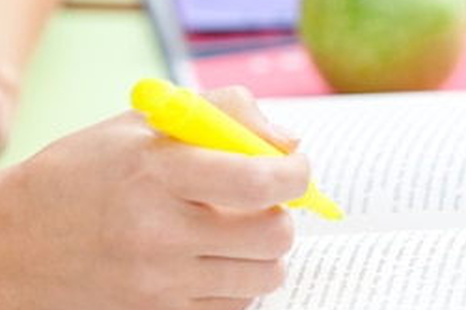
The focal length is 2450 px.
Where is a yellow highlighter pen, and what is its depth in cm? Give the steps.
Location: (213, 131)
Endpoints: (137, 84), (342, 211)
Size in pixels = √((342 - 137)² + (211 - 84)²) = 241 px
Real size ≈ 7.7 cm
Depth = focal length · real size / size in pixels = 2450 · 7.7 / 241 = 78.3 cm
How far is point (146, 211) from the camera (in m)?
0.794
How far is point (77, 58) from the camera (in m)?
1.191
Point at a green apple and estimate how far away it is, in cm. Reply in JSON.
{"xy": [384, 14], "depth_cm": 108.9}
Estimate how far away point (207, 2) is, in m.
1.240
